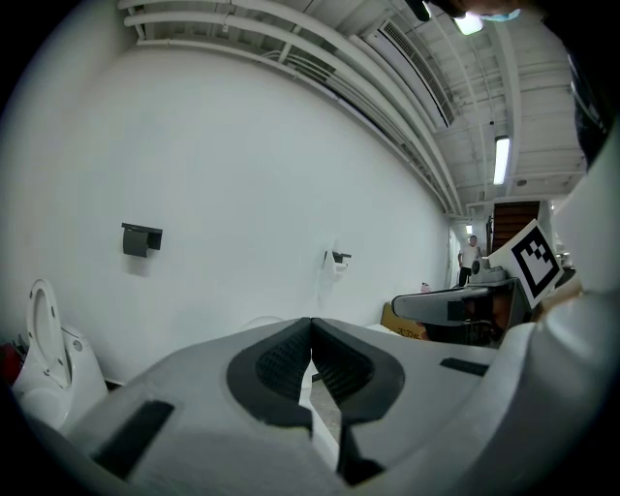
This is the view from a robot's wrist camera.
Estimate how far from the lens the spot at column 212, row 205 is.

66.1 centimeters.

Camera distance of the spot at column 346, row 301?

115.6 centimeters.

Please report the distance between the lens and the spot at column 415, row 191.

192.1 centimeters.

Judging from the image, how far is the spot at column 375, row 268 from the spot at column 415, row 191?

158.6 centimeters.

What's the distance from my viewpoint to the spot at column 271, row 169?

81.4 centimeters.

